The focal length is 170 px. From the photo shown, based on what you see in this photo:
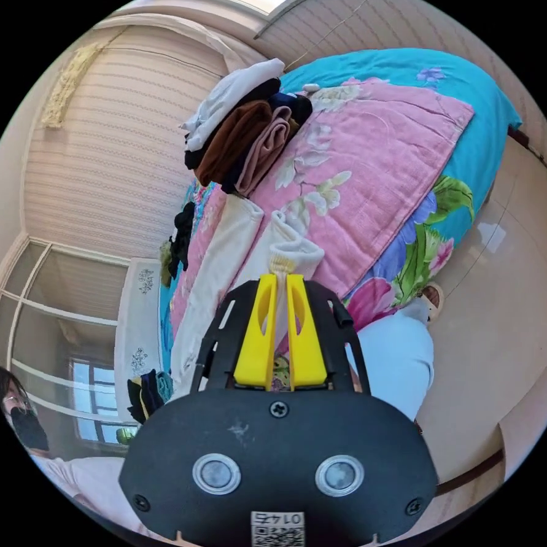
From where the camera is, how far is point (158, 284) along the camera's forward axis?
73.89 inches

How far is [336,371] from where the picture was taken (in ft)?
0.20

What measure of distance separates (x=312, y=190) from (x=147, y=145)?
2.05m

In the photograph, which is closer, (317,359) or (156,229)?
(317,359)

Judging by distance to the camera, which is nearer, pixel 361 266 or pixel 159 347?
pixel 361 266

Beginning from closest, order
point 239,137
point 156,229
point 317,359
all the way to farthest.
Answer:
1. point 317,359
2. point 239,137
3. point 156,229

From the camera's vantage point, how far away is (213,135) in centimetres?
32.7

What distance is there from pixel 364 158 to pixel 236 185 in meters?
0.34

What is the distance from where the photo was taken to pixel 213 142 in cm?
32.4

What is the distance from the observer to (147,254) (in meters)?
2.07

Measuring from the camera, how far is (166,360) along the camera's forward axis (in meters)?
1.24

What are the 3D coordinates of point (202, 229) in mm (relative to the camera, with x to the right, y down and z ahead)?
(-361, -223, 815)

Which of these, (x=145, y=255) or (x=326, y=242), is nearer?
(x=326, y=242)

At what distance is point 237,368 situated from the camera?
0.06 meters

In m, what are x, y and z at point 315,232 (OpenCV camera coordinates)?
(0.069, -0.067, 0.273)

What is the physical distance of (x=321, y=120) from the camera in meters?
0.30

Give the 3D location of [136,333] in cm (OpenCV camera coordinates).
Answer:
(-135.5, 59.0, 132.5)

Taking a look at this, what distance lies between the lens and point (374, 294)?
0.721 ft

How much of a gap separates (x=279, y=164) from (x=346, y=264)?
32.5 cm

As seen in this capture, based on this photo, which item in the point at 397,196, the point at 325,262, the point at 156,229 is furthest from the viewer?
the point at 156,229

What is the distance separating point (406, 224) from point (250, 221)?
12.53 inches

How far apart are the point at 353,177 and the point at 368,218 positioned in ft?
0.25
